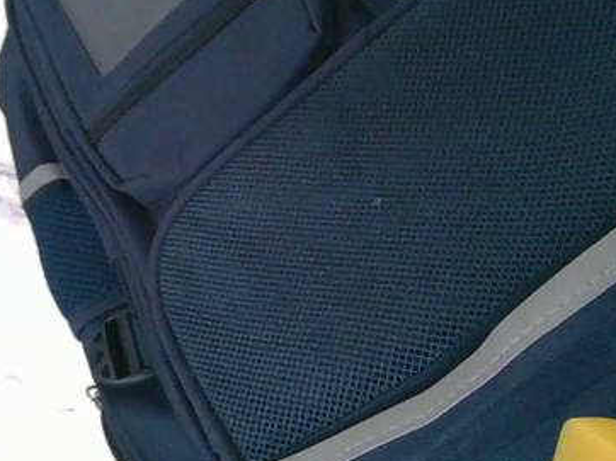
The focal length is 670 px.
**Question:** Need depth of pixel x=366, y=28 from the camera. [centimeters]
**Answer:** 21.5

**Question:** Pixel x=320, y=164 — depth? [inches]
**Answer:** 8.4

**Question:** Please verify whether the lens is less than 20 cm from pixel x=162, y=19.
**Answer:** No

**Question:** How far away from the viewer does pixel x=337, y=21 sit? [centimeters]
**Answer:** 23.8

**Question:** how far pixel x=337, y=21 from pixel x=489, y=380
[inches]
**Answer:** 5.2

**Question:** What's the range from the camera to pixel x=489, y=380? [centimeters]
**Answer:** 17.9

